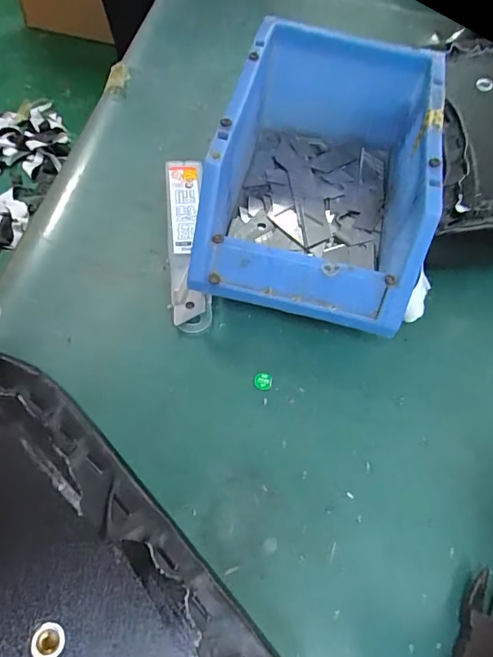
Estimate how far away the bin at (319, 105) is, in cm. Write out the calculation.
Opposite edges: (360, 38), (294, 315)
Actual span ≈ 17.2 cm
Span in the image = √((360 - 294)² + (315 - 38)²) = 285 px
Focal length ≈ 470 px
Distance = focal length × actual span / span in the image = 470 × 17.2 / 285 = 28.4 cm
